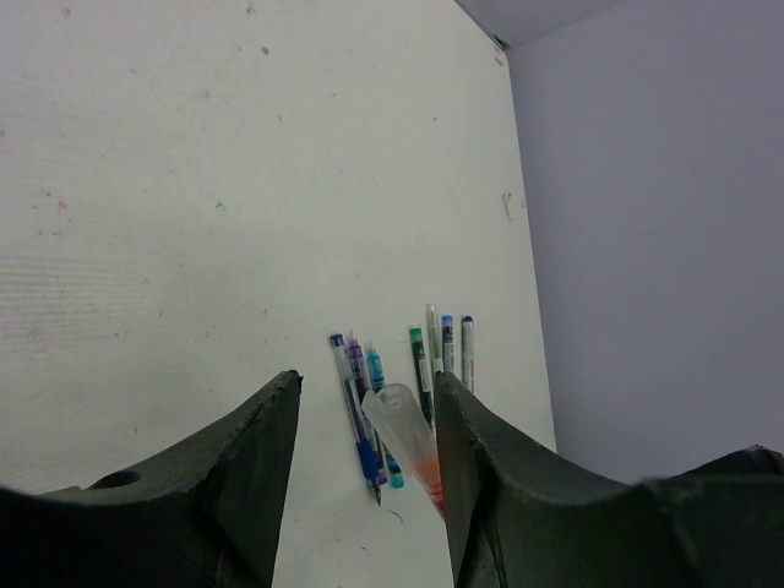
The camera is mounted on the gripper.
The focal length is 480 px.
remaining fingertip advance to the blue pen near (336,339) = 13 cm
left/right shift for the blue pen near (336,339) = left: 4 cm
